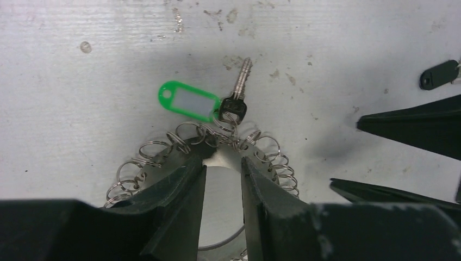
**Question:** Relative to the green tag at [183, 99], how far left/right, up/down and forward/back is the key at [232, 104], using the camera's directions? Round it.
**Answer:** 4 centimeters to the right, 0 centimeters down and 1 centimeter forward

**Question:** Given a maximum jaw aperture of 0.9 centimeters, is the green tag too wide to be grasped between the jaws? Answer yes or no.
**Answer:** yes

